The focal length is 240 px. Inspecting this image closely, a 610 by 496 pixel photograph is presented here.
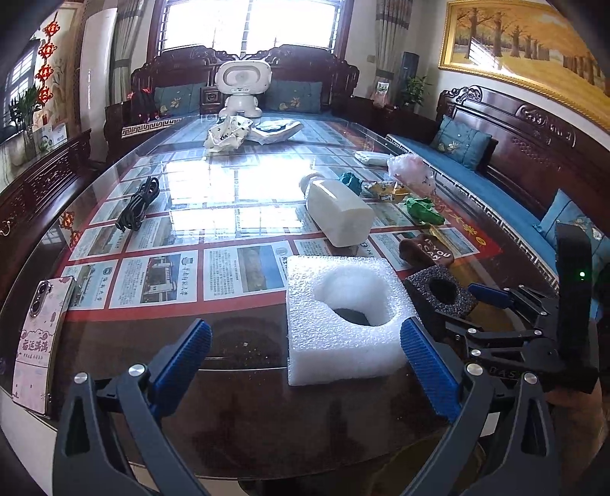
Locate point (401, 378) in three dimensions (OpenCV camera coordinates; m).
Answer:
(0.076, 0.099, 0.159)

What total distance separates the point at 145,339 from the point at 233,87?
3.539 ft

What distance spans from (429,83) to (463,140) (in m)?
0.921

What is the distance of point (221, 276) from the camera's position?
0.216 m

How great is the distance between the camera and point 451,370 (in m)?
0.067

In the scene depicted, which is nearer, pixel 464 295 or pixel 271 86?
pixel 464 295

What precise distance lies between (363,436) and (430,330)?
113 millimetres

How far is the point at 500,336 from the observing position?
0.119 meters

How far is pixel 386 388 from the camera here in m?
0.152

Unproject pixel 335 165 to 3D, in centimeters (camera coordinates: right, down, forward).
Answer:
(6.6, -20.3, 50.3)

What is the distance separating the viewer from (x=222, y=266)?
8.88 inches

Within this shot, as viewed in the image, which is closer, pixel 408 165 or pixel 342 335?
pixel 342 335

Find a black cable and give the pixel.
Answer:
(139,204)

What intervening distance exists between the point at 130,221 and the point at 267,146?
1.407 feet

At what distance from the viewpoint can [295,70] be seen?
1.662m

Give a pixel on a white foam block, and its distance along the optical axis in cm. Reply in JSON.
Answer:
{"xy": [343, 324], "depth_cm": 13.0}

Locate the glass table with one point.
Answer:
(236, 420)

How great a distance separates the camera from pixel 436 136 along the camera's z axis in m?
1.486

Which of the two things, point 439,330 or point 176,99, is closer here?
point 439,330

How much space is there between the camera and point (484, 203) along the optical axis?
0.795 meters

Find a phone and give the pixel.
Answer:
(42, 340)
